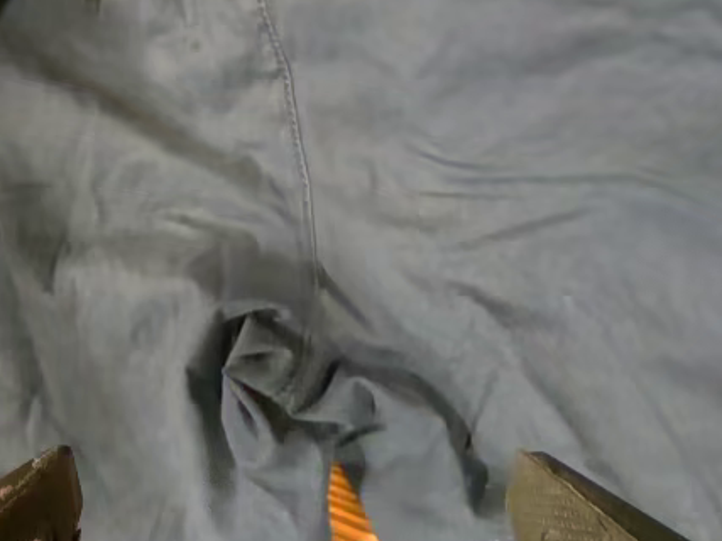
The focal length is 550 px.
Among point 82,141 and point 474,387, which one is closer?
point 474,387

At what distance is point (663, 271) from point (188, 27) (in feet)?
0.848

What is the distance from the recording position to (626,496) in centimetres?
22.9

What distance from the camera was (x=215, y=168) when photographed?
0.285 m

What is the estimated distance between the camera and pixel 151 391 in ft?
0.939

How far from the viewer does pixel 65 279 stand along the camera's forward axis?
0.303 metres

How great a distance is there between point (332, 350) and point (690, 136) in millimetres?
173

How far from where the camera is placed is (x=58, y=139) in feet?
1.035

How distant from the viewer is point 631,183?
0.757ft

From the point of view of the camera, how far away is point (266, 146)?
27.7cm

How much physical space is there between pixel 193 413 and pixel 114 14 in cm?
23.2

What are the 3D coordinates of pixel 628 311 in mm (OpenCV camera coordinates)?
(106, 17, 230)

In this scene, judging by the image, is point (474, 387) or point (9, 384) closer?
point (474, 387)

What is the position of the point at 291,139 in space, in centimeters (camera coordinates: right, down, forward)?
(-3.5, -6.6, 27.3)

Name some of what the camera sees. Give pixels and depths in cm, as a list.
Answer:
- shorts (279, 369): 26.4 cm

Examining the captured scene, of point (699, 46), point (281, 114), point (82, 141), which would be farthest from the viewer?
point (82, 141)

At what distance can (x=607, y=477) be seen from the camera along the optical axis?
23.1cm

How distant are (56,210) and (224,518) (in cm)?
20.3
